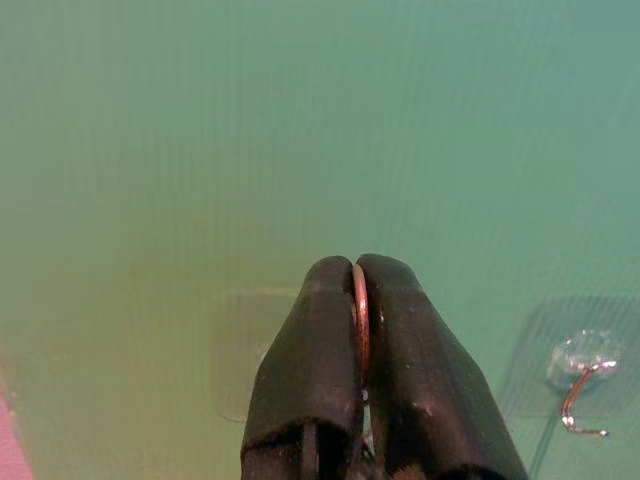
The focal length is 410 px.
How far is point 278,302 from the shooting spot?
11.9 cm

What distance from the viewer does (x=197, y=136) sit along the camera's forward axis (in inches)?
3.80

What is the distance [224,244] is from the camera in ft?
0.360

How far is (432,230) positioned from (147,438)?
118 mm

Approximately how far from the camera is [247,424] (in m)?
0.062

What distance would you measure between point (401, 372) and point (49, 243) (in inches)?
3.78

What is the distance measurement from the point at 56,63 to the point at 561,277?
0.142 m

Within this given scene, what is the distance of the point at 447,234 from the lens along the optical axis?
113 mm

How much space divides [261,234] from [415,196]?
4.2cm

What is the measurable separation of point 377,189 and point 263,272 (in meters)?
0.039

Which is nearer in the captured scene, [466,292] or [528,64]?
[528,64]

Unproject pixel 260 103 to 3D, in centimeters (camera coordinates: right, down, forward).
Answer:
(-1.4, -3.2, 9.4)

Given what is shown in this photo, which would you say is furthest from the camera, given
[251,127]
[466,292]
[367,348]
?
[466,292]

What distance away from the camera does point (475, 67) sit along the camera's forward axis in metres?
0.094

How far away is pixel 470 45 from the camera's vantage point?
0.091m

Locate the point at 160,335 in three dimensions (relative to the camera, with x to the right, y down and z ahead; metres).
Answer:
(-0.048, 0.029, 0.121)

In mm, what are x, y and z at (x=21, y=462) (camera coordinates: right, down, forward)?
(-106, 78, 143)

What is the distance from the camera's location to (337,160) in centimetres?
10.1

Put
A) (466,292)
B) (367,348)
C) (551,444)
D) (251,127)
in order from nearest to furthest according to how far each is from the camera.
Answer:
1. (367,348)
2. (251,127)
3. (466,292)
4. (551,444)

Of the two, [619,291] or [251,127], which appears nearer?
[251,127]

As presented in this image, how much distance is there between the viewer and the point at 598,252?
119mm

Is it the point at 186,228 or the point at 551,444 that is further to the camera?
the point at 551,444

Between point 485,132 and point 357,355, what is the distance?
6.8 centimetres
